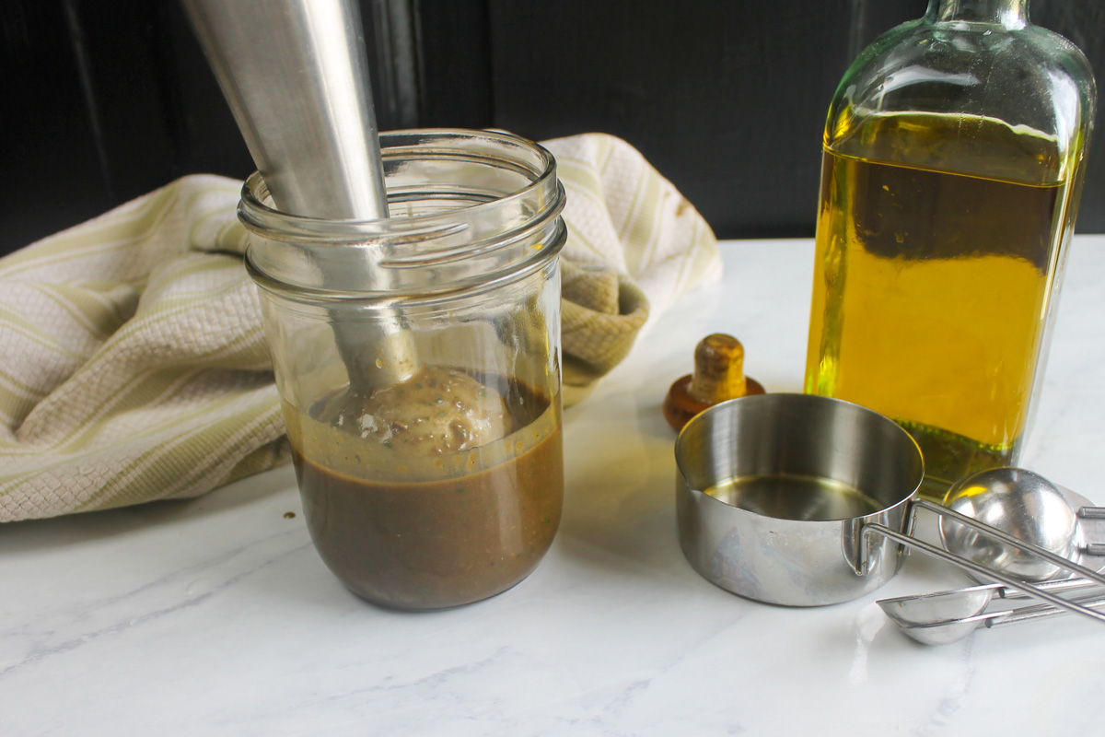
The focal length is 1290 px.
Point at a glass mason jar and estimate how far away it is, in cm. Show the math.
Position in the image: (424, 366)
Edges: (421, 131), (424, 608)
Size in the image = sqrt((424 - 421)^2 + (608 - 131)^2) = 477 px
Physical size: about 13.1 cm
Distance = focal length * physical size / size in the image = 1290 * 13.1 / 477 = 35.4 cm
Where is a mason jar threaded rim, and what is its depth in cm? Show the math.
Position in the image: (436, 232)
Edges: (247, 261), (563, 190)
Size in the image = sqrt((563 - 247)^2 + (261 - 190)^2) = 324 px
Physical size: about 8.5 cm
Distance = focal length * physical size / size in the image = 1290 * 8.5 / 324 = 33.8 cm
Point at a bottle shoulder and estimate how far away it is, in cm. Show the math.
Position in the image: (968, 94)
Edges: (838, 89), (1094, 96)
Size in the image = sqrt((1094 - 838)^2 + (96 - 89)^2) = 256 px
Physical size: about 7.5 cm
Distance = focal length * physical size / size in the image = 1290 * 7.5 / 256 = 37.8 cm
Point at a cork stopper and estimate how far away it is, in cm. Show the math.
Position in the image: (709, 379)
Edges: (668, 420), (744, 347)
Size in the image = sqrt((744 - 668)^2 + (420 - 347)^2) = 105 px
Physical size: about 3.7 cm
Distance = focal length * physical size / size in the image = 1290 * 3.7 / 105 = 45.5 cm
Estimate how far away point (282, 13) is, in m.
0.291
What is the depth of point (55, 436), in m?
0.459
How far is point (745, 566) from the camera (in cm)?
36.7
